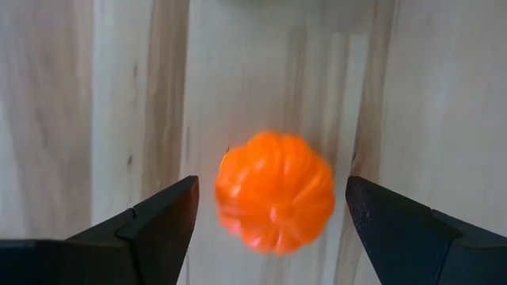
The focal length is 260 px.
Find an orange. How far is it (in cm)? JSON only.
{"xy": [275, 192], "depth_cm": 10.0}
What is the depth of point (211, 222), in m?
0.137
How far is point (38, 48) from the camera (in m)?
0.121
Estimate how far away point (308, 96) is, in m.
0.129
